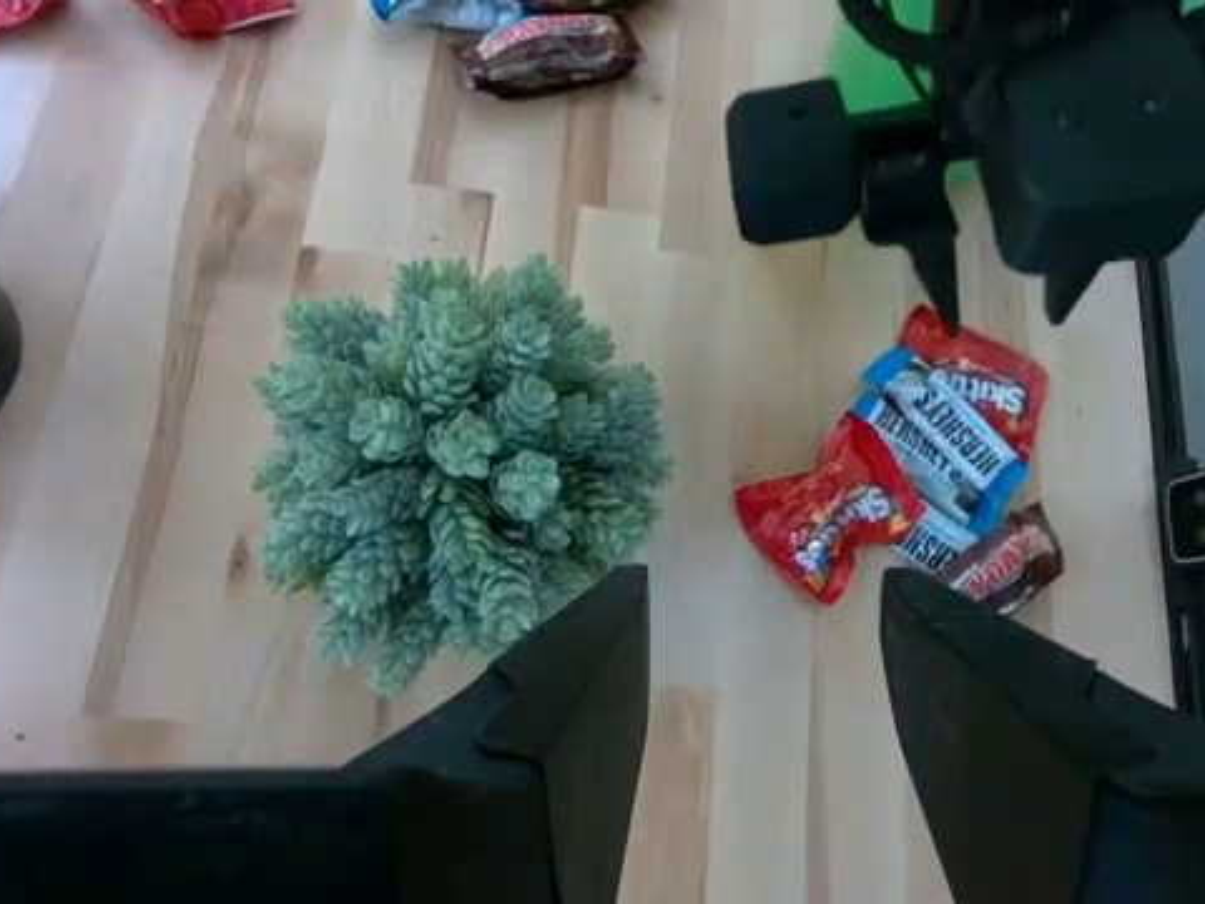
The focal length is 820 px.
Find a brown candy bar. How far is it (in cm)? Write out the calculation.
Location: (1007, 566)
Edges: (987, 539), (1031, 593)
Size in the image = √((1031 - 987)² + (593 - 539)²) = 70 px
True size ≈ 3.5 cm
Depth = focal length · true size / size in the image = 820 · 3.5 / 70 = 41.0 cm
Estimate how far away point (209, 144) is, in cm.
40.3
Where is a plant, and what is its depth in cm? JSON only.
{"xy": [463, 475], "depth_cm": 24.7}
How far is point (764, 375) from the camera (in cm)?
41.6
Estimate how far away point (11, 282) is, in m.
0.37
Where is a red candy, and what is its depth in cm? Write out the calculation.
Location: (842, 505)
Edges: (769, 558), (893, 459)
Size in the image = √((893 - 769)² + (558 - 459)²) = 159 px
True size ≈ 7.4 cm
Depth = focal length · true size / size in the image = 820 · 7.4 / 159 = 38.2 cm
